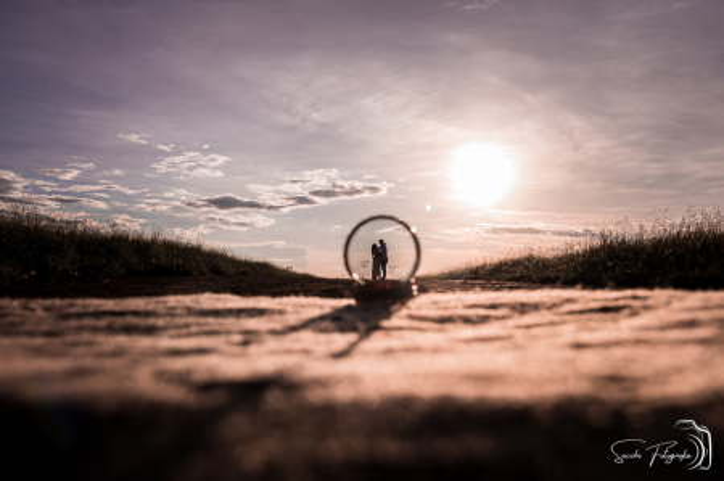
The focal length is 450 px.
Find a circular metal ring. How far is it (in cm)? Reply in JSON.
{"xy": [382, 217], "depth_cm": 12.3}
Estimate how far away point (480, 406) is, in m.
0.043
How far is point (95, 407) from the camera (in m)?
0.042
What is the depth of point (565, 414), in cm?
4.2
